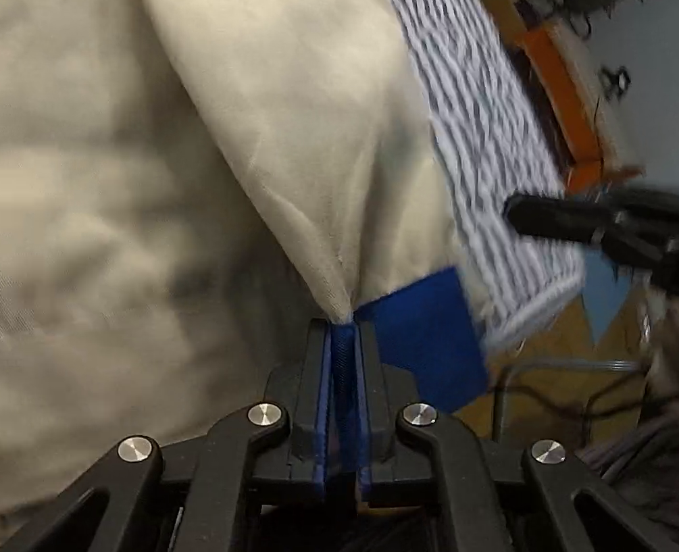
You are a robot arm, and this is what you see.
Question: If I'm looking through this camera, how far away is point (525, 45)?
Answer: In camera coordinates, point (525, 45) has a depth of 1.48 m.

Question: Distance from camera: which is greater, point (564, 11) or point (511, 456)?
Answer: In this photo, of point (564, 11) and point (511, 456), the more distant one is point (564, 11).

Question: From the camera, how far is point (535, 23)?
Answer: The camera sees point (535, 23) at a depth of 1.60 m.

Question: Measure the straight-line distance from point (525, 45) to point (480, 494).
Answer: The segment joining point (525, 45) and point (480, 494) has a length of 1.92 m.

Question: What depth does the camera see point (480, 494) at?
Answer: Along the camera's viewing axis, point (480, 494) is 0.06 m out.

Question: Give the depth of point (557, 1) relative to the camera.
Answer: From where the picture was taken, point (557, 1) is about 1.91 m away.

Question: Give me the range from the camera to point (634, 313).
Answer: The distance between the lens and point (634, 313) is 2.00 m.

